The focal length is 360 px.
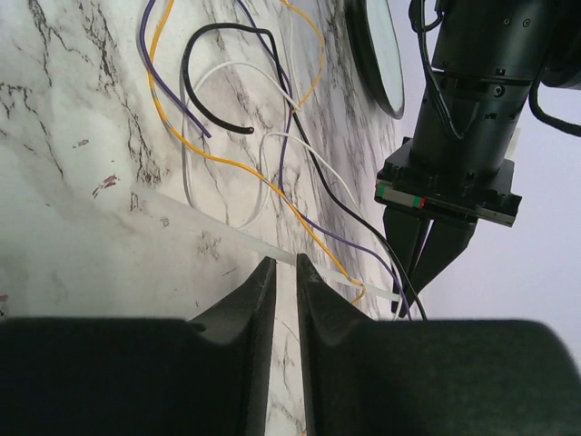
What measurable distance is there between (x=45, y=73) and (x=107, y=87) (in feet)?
0.068

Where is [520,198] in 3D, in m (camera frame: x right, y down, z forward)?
(0.129, -0.012, 0.200)

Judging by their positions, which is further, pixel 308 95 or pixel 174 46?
pixel 308 95

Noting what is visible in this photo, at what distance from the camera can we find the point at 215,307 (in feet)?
0.298

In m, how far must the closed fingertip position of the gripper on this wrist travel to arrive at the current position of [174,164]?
0.060

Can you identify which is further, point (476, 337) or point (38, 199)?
point (38, 199)

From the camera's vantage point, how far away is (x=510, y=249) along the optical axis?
624 millimetres

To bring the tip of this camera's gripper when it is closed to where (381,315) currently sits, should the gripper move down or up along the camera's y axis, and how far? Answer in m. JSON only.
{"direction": "down", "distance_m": 0.086}

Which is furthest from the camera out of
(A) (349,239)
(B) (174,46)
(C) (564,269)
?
(C) (564,269)

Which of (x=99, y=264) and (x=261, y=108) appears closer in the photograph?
(x=99, y=264)

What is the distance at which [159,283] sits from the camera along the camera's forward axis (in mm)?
135

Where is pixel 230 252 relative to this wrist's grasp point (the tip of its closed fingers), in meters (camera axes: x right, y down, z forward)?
(-0.025, -0.002, 0.026)

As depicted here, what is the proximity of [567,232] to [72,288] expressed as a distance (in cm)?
71.1

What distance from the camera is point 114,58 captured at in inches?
5.16

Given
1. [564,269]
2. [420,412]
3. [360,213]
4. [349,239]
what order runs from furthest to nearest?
[564,269] → [360,213] → [349,239] → [420,412]

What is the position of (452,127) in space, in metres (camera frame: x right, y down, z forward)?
(0.093, -0.053, 0.205)

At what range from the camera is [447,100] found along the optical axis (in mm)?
205

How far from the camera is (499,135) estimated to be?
8.16 inches

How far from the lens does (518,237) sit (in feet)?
2.026

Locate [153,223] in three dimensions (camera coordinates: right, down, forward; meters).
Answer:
(-0.053, 0.002, 0.137)

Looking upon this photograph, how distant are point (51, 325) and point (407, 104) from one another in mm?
733

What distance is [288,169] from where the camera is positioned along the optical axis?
241 mm

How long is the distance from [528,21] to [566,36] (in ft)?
0.093

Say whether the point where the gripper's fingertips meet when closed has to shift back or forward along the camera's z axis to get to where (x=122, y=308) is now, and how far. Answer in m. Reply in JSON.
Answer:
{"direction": "back", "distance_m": 0.029}

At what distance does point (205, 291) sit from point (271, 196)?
0.080m

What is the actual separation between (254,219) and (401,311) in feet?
0.420

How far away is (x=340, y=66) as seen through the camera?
37.9 centimetres
